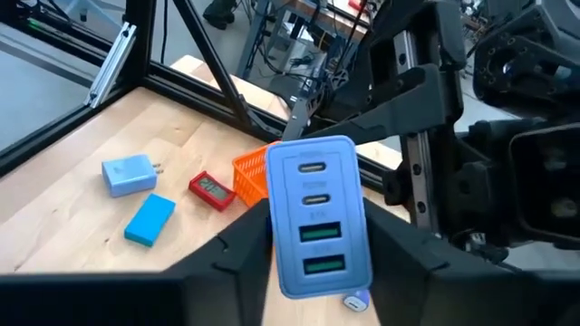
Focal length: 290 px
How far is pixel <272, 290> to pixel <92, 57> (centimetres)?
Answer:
51.7
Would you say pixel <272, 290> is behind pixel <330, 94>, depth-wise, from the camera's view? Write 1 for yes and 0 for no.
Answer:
0
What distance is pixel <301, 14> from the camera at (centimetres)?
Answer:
159.7
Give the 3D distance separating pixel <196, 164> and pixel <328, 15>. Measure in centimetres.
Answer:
142.8
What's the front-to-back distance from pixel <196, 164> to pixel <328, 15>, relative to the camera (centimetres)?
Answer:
112.9
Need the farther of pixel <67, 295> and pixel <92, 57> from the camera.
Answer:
pixel <92, 57>
